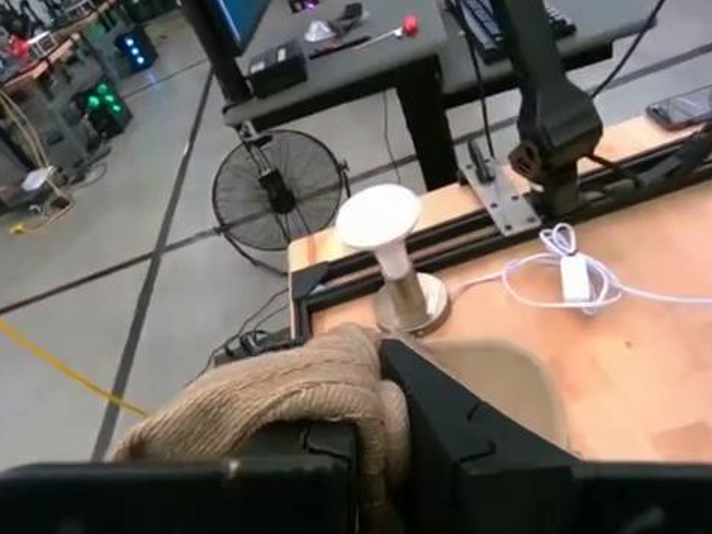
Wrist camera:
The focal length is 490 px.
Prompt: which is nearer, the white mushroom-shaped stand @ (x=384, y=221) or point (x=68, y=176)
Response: the white mushroom-shaped stand @ (x=384, y=221)

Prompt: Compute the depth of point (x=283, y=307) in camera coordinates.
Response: 2.02 meters

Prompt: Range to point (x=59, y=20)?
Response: 4.79 meters

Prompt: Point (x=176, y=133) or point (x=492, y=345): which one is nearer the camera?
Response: point (x=492, y=345)

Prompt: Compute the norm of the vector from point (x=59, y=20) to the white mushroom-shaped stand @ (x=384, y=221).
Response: 5.83 meters

